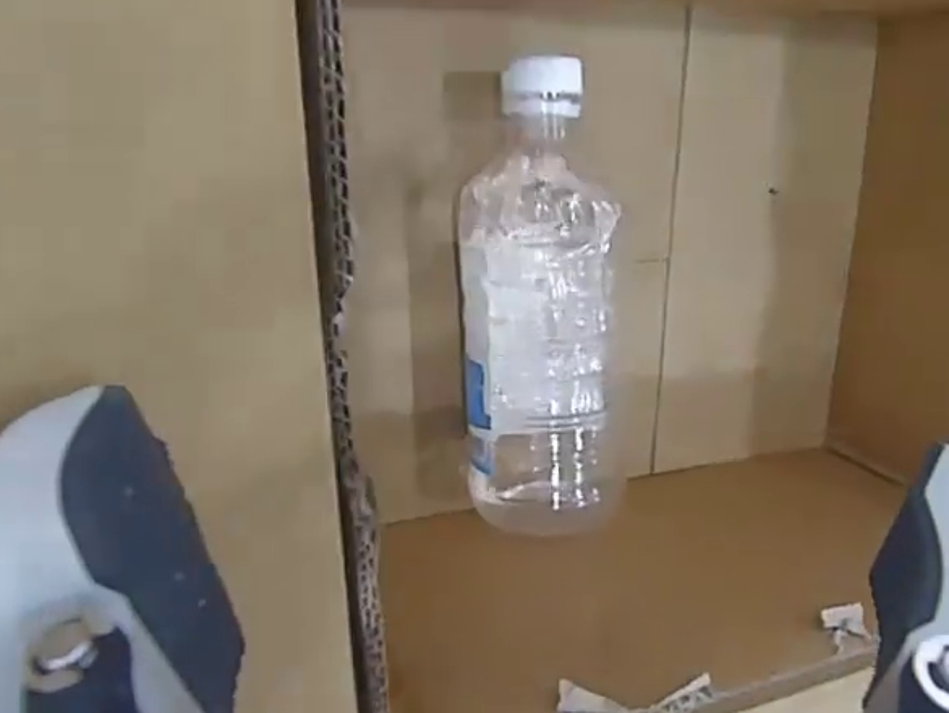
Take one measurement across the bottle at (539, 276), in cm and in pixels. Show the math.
Real span ≈ 18.2 cm
Endpoints: (537, 57), (542, 534)
Apparent span = √((542 − 537)² + (534 − 57)²) = 477 px
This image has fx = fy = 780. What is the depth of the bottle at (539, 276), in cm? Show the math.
Distance from the camera = focal length × real span / apparent span = 780 × 18.2 / 477 = 29.8 cm
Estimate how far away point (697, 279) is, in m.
0.378
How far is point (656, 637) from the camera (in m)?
0.278
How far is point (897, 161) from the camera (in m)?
0.370
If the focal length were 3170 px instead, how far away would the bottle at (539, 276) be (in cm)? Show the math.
Distance from the camera = focal length × real span / apparent span = 3170 × 18.2 / 477 = 121.0 cm
